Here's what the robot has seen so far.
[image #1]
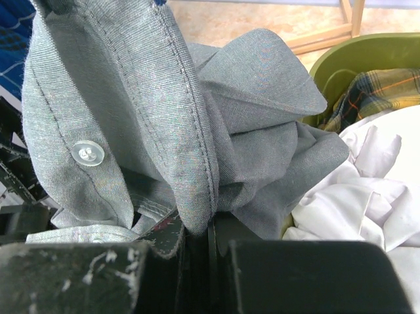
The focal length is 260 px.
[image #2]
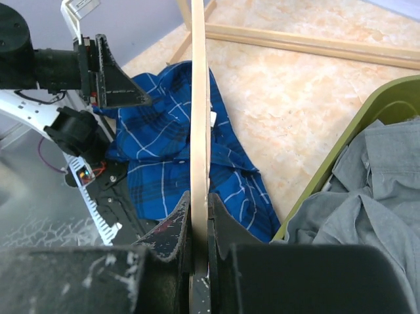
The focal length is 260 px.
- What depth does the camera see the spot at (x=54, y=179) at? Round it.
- Its depth is about 64 centimeters.
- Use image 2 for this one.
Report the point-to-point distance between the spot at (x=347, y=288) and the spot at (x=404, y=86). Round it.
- ~41 centimeters
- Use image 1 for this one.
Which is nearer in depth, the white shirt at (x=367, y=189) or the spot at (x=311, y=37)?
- The white shirt at (x=367, y=189) is closest.
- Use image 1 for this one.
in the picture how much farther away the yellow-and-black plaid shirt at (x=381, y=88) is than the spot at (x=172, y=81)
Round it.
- By about 26 centimeters.
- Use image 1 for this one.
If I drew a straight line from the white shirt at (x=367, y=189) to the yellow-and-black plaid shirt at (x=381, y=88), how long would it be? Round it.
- Best guess: 16 centimeters.
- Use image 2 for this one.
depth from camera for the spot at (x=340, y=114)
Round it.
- Approximately 52 centimeters.
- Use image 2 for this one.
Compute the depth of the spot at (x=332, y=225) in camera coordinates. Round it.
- Its depth is about 24 centimeters.
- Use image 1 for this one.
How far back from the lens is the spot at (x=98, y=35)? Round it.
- 8 centimeters, roughly.
